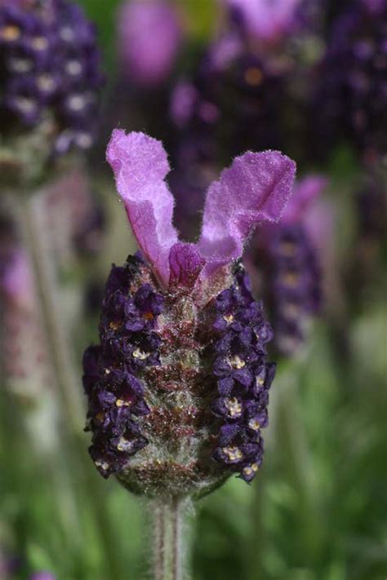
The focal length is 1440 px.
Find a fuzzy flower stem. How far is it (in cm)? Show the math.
Position in the image: (51, 306)
Endpoints: (28, 195), (77, 431)
Span in the image = √((77 − 28)² + (431 − 195)²) = 241 px
Physical span ≈ 3.2 cm
Distance from the camera = focal length × physical span / span in the image = 1440 × 3.2 / 241 = 19.1 cm
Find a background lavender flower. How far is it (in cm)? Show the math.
Position in the image: (291, 267)
Endpoints: (285, 353), (300, 180)
Span in the image = √((300 − 285)² + (353 − 180)²) = 174 px
Physical span ≈ 2.2 cm
Distance from the camera = focal length × physical span / span in the image = 1440 × 2.2 / 174 = 18.2 cm
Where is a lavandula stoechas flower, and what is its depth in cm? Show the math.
Position in the image: (184, 331)
Endpoints: (159, 143), (166, 493)
Span in the image = √((166 − 159)² + (493 − 143)²) = 350 px
Physical span ≈ 3.2 cm
Distance from the camera = focal length × physical span / span in the image = 1440 × 3.2 / 350 = 13.2 cm
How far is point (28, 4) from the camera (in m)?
0.18
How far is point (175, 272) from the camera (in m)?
0.13
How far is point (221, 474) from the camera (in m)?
0.13
